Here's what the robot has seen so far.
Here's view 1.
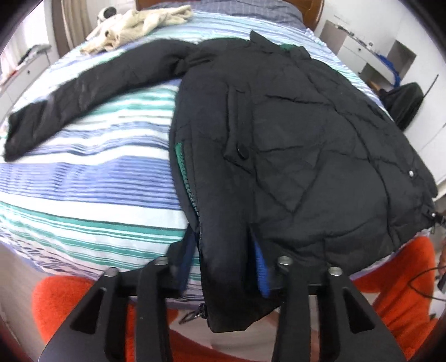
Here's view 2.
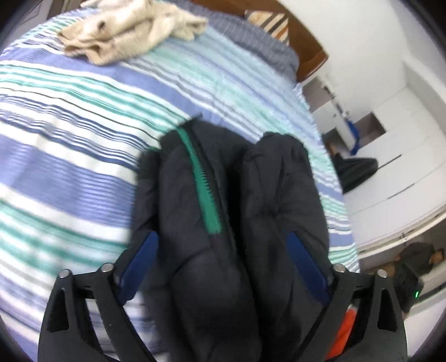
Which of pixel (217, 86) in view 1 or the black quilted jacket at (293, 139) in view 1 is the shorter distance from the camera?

The black quilted jacket at (293, 139) in view 1.

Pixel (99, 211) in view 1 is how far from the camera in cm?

12.8 cm.

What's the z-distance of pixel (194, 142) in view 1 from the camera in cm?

14.6 cm.

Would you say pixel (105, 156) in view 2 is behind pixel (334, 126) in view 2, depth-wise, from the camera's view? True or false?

False.

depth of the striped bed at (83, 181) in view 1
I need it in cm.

14.1 cm.

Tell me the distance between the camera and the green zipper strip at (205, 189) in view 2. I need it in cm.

15.4 cm.

